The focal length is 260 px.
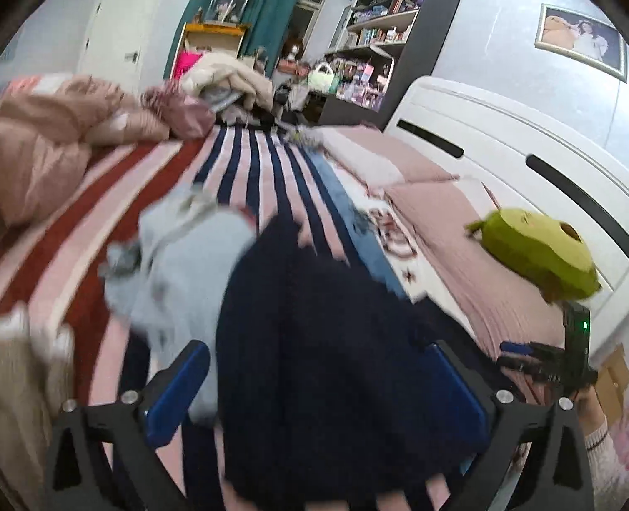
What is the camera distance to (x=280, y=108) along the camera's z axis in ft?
5.99

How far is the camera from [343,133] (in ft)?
3.75

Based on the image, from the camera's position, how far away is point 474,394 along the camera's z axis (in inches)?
2.54

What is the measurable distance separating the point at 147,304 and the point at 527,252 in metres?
0.70

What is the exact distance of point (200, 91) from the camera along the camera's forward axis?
122.8 centimetres

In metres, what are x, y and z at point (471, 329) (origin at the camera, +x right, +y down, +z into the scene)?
(0.306, 0.140, 0.415)

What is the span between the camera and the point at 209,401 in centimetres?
16.6

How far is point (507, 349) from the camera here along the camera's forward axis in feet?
1.01

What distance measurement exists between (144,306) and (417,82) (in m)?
1.60

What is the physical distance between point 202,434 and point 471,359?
15.06 inches

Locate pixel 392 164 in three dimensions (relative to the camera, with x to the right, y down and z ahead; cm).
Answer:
(28.8, -34.0, 88.0)

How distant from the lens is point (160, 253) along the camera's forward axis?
0.23 m

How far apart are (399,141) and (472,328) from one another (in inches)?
38.84

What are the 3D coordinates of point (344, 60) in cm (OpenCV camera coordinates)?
(24.8, -170.0, 173.8)

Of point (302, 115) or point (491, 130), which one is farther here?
point (302, 115)

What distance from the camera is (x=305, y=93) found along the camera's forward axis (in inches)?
57.60

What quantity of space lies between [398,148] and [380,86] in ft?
3.05

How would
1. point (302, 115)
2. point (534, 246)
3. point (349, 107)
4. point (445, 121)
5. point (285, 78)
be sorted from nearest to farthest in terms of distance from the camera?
point (534, 246), point (445, 121), point (349, 107), point (302, 115), point (285, 78)

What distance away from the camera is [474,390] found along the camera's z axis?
2.62 inches

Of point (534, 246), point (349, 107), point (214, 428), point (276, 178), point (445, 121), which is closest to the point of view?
point (214, 428)

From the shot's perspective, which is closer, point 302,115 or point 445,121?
point 445,121

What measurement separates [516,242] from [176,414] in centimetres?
64.8
